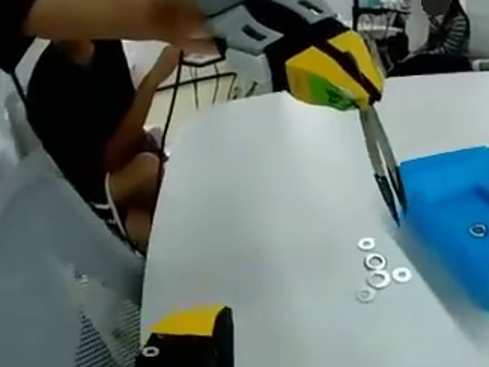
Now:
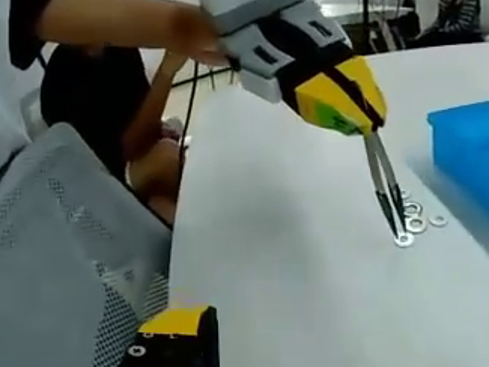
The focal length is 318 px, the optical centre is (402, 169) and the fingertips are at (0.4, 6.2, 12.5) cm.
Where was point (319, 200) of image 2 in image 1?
[294, 232]
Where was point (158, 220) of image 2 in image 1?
[131, 248]
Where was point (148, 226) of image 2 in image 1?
[120, 255]
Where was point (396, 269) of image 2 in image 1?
[357, 324]
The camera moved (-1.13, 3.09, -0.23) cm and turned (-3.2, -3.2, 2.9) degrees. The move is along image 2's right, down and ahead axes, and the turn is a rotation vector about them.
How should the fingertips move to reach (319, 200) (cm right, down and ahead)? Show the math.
Same point in image 1: (294, 232)
Lens distortion: too large to triangulate
Depth ≈ 28.7 cm
Right of the camera = (x − centre x) × depth ÷ focal length = (319 − 402) × 28.7 ÷ 318 = -7.5 cm
Down from the camera = (y − centre y) × depth ÷ focal length = (200 − 169) × 28.7 ÷ 318 = 2.8 cm
From the fingertips = (right, down, depth) − fingertips = (-7.5, 2.8, 28.7) − (0.4, 6.2, 12.5) = (-7.9, -3.4, 16.2) cm
Is that point where the fingertips would close? no
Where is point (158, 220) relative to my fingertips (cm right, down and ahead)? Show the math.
Same point in image 1: (131, 248)
Lens distortion: too large to triangulate
Depth ≈ 24.1 cm
Right of the camera ≈ -23.8 cm
Down from the camera ≈ 4.9 cm
From the fingertips = (right, down, depth) − fingertips = (-23.8, 4.9, 24.1) − (0.4, 6.2, 12.5) = (-24.2, -1.3, 11.6) cm
Is that point where the fingertips would close? no
